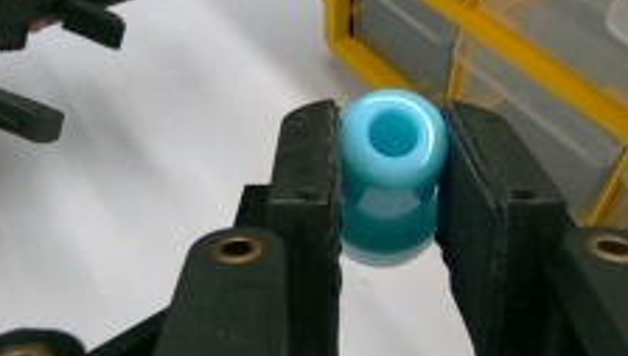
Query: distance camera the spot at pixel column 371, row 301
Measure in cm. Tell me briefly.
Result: 36.6 centimetres from the camera.
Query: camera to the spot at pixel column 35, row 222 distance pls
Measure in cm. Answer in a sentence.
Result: The depth is 40.6 centimetres.
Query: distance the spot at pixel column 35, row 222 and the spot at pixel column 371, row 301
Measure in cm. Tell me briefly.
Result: Somewhere around 22.2 centimetres.
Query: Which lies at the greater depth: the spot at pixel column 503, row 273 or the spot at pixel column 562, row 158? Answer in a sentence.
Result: The spot at pixel column 562, row 158 lies farther out.
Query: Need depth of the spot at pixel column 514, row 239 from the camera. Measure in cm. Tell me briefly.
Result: Roughly 7.3 centimetres from the viewpoint.
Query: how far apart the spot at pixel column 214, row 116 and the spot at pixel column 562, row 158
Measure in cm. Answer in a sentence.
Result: I get 25.3 centimetres.
